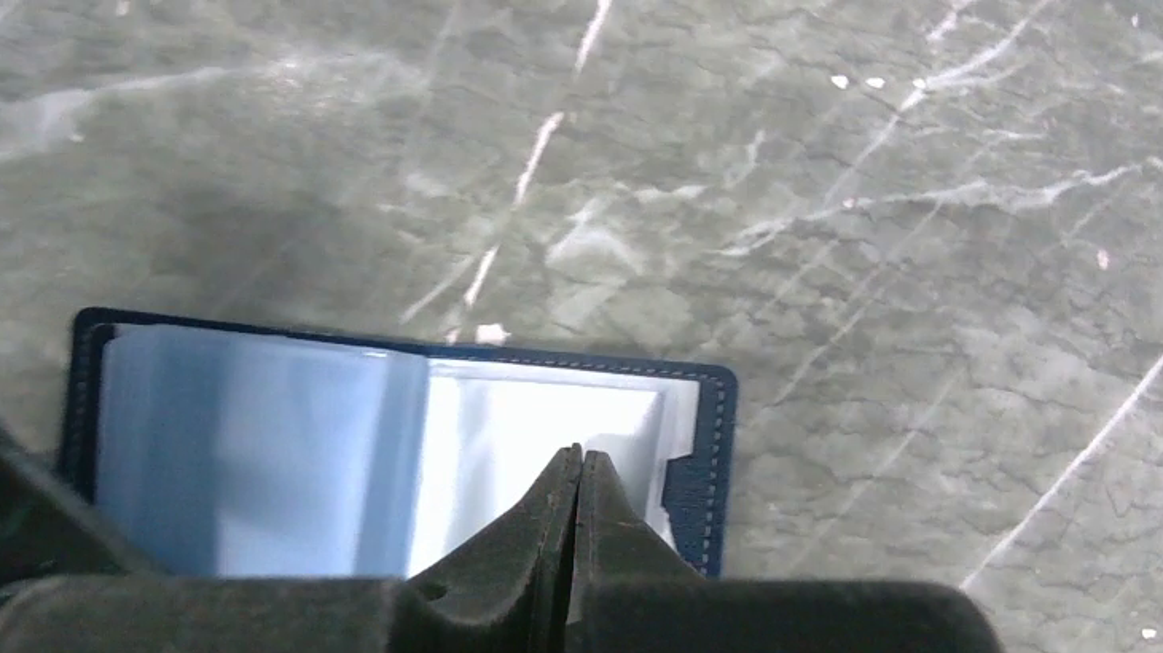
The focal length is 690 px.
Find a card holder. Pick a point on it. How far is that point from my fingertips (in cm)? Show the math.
Where the fingertips would meet: at (581, 466), depth ≈ 14.9 cm
Card holder: at (279, 453), depth ≈ 16.3 cm
Ahead = object depth − fingertip depth = 16.3 − 14.9 = 1.4 cm
Right of the fingertips ≈ -7.2 cm
Down from the fingertips ≈ -0.1 cm
Distance = √(ahead² + right² + down²) = √(1.4² + (-7.2)² + (-0.1)²) = 7.3 cm
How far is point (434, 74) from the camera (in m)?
0.183
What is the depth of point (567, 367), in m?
0.179
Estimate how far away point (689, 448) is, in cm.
18.1
